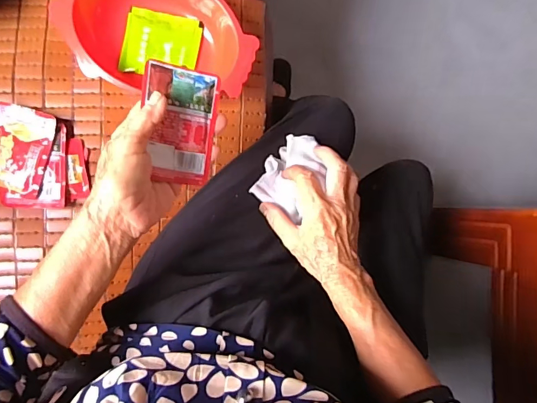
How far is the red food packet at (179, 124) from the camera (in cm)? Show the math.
Endpoints: (181, 67), (170, 183)
Physical size ≈ 10.2 cm
Size in pixels = √((181 − 170)² + (183 − 67)²) = 117 px
Focal length ≈ 420 px
Depth = focal length × physical size ÷ size in pixels = 420 × 10.2 ÷ 117 = 36.6 cm
